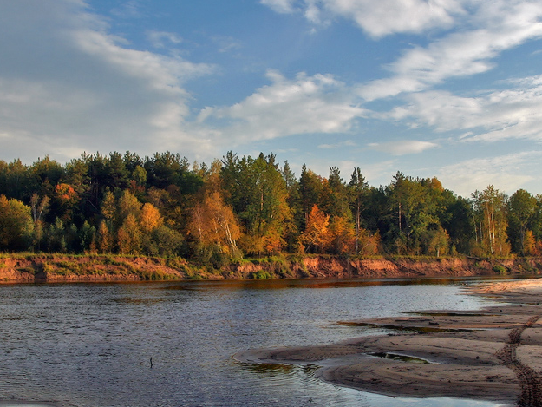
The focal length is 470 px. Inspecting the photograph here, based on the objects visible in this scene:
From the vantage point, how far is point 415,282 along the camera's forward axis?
229 ft

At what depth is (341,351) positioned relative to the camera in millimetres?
16430

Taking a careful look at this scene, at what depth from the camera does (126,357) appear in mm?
16263

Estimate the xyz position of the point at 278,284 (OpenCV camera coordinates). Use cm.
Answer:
(110, 1146, 6596)

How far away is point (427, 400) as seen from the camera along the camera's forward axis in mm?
10566

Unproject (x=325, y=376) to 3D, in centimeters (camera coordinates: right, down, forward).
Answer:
(154, 490, 1312)

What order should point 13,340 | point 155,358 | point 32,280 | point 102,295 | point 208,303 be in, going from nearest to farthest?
point 155,358 < point 13,340 < point 208,303 < point 102,295 < point 32,280

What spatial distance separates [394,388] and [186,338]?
11000mm

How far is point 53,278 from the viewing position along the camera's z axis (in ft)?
231

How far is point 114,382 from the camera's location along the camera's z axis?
1291 cm

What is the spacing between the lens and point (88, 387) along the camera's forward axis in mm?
12399

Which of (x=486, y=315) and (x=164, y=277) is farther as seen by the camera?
(x=164, y=277)

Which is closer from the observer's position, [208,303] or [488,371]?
[488,371]

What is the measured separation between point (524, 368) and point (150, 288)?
49043 mm

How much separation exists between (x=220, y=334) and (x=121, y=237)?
207 feet

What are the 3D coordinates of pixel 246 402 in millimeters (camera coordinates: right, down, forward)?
(-566, 4652, 10820)

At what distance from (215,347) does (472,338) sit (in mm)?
9722

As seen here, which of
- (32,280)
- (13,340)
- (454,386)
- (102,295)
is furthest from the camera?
(32,280)

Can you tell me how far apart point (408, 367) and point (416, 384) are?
153 centimetres

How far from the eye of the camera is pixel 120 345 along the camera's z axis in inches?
733

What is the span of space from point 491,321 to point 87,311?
2388 centimetres

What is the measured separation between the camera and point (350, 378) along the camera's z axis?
1259 centimetres

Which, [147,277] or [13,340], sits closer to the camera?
[13,340]
